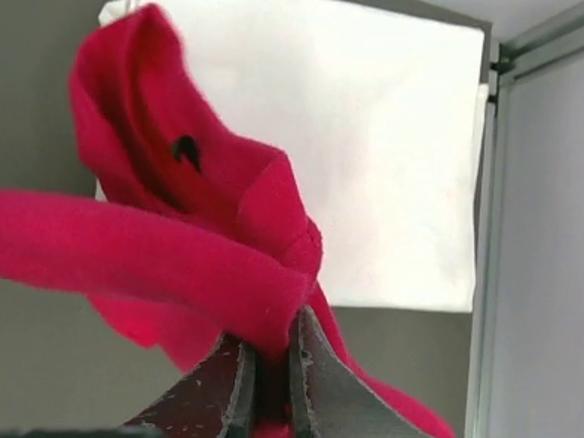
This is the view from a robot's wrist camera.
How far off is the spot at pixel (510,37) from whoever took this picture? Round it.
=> 52 cm
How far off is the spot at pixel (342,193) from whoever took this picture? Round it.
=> 41 cm
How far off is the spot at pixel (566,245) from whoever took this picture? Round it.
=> 47 cm
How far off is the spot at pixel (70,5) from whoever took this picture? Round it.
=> 38 cm
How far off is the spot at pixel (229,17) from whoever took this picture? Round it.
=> 39 cm
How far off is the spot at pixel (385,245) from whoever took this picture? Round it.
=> 42 cm
